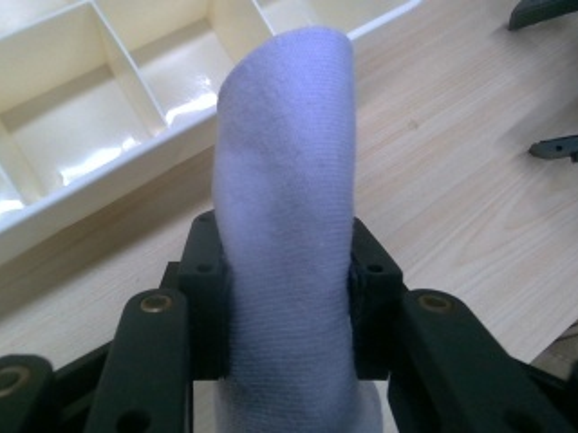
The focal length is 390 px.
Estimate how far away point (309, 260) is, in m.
0.080
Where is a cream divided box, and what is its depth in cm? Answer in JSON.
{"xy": [35, 101], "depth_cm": 18.2}
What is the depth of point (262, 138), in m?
0.082
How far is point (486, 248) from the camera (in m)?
0.227
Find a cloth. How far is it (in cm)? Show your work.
Position in the image: (291, 390)
Opposite edges: (221, 235), (351, 228)
Apparent span = √((351 - 221)² + (235 - 228)²) = 130 px
Real span ≈ 2.8 cm
Distance = focal length · real span / apparent span = 390 · 2.8 / 130 = 8.4 cm
